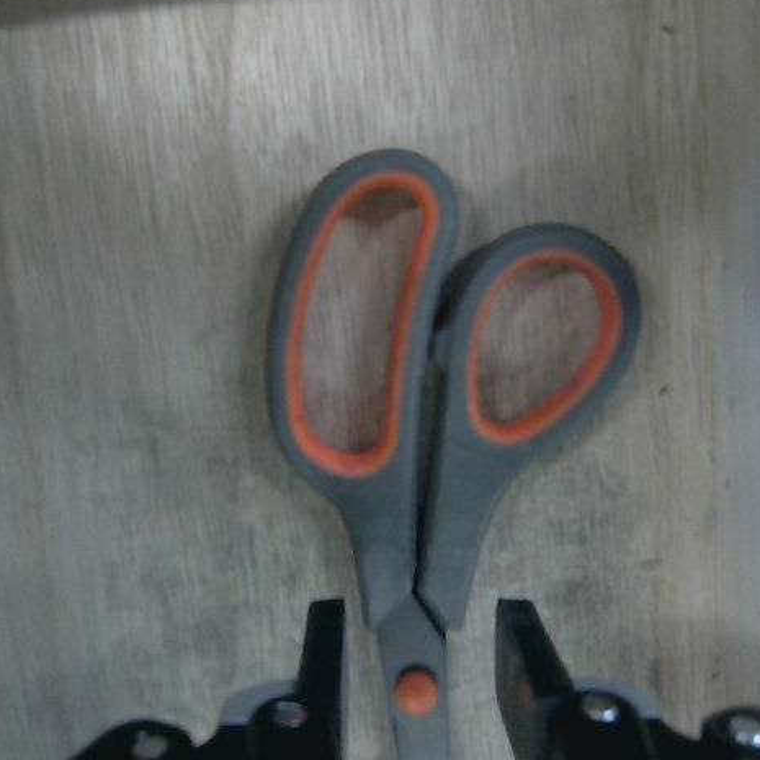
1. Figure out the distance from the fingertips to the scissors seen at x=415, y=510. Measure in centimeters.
2.8 cm
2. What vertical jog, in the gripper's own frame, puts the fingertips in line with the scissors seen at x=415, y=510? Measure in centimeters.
up by 2.6 cm
